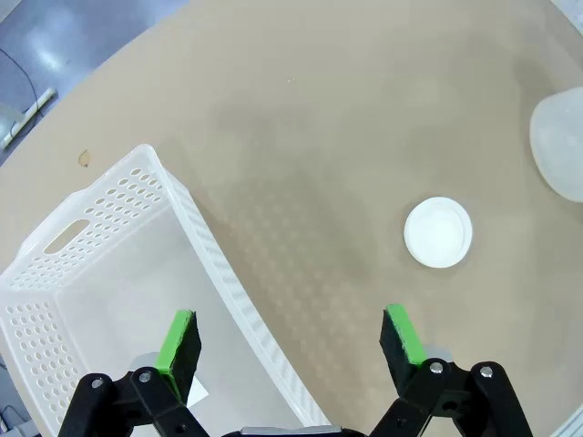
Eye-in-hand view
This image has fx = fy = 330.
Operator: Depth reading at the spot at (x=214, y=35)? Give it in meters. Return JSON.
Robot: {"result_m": 0.289}
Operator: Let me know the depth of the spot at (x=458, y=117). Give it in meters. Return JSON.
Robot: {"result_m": 0.253}
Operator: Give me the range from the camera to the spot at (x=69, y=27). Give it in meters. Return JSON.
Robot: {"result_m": 1.415}
